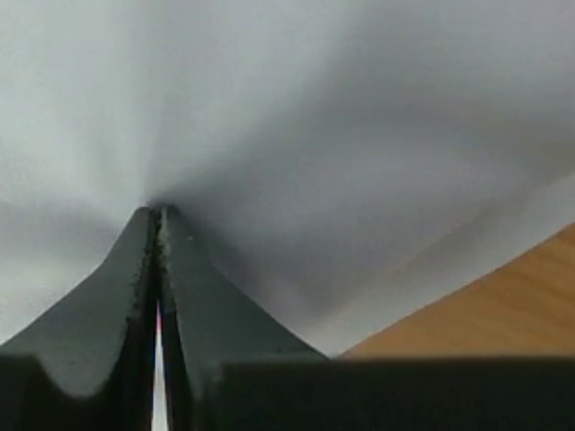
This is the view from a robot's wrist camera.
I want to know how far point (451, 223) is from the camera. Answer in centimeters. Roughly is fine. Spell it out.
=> thirteen centimetres
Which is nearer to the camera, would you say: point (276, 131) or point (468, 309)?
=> point (276, 131)
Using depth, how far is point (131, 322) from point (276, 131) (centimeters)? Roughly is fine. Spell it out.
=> five centimetres
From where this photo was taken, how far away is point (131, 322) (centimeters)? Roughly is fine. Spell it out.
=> nine centimetres
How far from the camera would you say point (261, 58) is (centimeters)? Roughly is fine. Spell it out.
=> twelve centimetres
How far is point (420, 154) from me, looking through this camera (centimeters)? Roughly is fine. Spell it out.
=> thirteen centimetres
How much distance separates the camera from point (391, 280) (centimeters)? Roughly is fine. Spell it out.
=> fifteen centimetres
